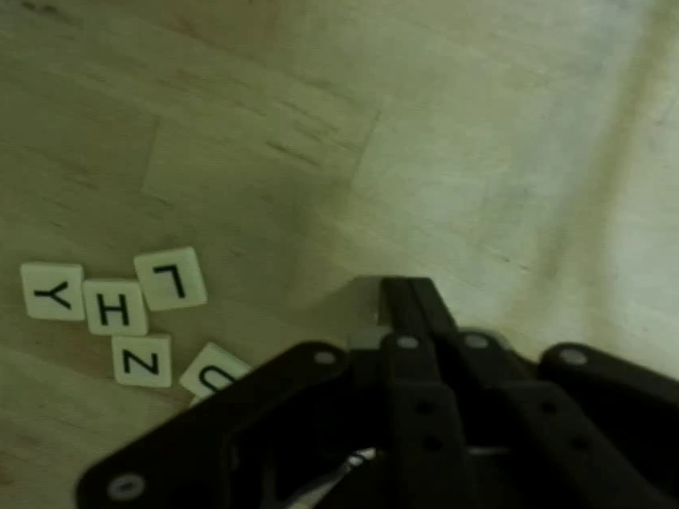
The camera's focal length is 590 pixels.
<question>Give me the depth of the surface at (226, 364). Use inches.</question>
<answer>7.4 inches.</answer>
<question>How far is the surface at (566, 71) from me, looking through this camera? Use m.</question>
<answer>0.157 meters.</answer>
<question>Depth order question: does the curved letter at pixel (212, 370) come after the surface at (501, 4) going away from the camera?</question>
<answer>Yes.</answer>
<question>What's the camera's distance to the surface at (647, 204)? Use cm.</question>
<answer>17.1 centimeters.</answer>
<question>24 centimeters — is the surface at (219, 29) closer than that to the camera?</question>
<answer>Yes.</answer>
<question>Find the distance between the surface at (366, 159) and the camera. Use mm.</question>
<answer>166 millimeters.</answer>
